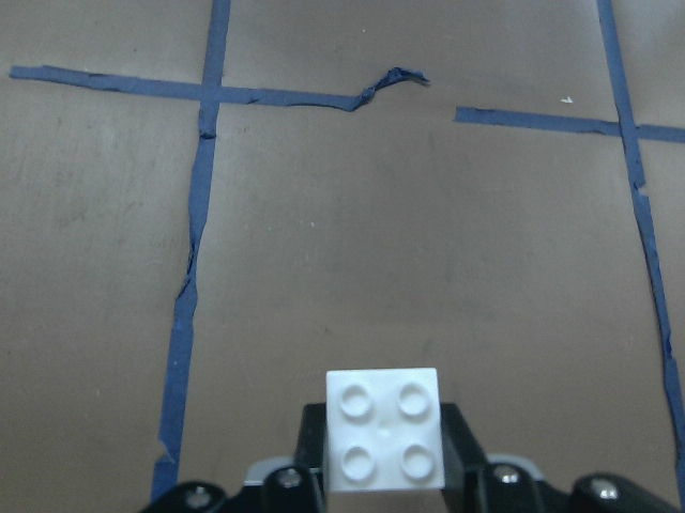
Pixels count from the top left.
If an object at the centre and the torn tape strip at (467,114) were listed from right to left, would the torn tape strip be listed after or before the centre object?
a: after b: before
Answer: b
If one arm comes in from the left edge of the photo and another from the right, which arm is farther from the torn tape strip, left or right?
a: left b: right
Answer: a
